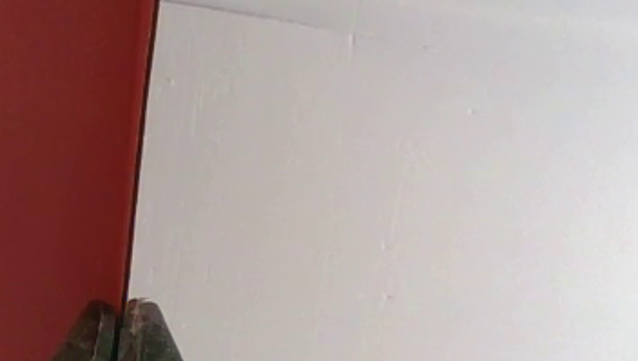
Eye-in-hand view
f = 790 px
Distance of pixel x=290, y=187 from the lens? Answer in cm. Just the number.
63.6
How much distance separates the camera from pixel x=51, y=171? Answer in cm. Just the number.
13.9
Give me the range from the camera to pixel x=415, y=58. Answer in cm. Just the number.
65.7
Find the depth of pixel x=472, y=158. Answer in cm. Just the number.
66.4
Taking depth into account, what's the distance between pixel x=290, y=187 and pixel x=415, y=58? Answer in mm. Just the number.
142
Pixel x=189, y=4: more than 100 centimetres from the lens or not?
No.
